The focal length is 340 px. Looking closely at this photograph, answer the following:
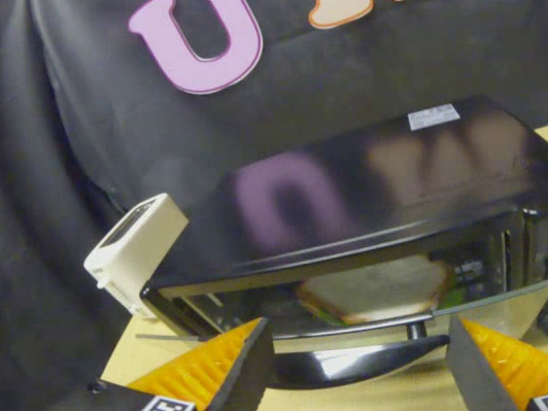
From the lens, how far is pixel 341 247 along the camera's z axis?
18.7 cm

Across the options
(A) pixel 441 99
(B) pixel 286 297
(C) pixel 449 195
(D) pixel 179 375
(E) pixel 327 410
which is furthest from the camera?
(A) pixel 441 99

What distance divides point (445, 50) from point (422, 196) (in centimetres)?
47.6

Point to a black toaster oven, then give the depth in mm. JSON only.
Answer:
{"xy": [377, 215], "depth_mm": 197}

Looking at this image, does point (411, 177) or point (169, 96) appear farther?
point (169, 96)

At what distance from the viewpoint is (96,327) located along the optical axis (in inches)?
28.32

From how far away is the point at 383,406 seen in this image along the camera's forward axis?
256mm

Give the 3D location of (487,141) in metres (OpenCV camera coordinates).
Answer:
(0.155, -0.055, 0.209)

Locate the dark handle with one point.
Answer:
(356, 363)

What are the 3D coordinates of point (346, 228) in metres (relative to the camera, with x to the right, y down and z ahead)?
(0.043, 0.016, 0.200)

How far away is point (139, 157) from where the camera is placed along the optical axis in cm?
79.0

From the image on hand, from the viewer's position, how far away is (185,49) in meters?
0.61

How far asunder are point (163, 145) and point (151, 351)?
509 millimetres

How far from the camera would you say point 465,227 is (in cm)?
15.5

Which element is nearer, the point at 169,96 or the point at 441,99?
the point at 441,99

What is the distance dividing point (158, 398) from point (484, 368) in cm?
10.1

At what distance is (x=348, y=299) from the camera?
10.48 inches

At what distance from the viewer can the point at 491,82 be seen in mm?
496

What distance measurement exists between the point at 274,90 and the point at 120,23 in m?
0.43
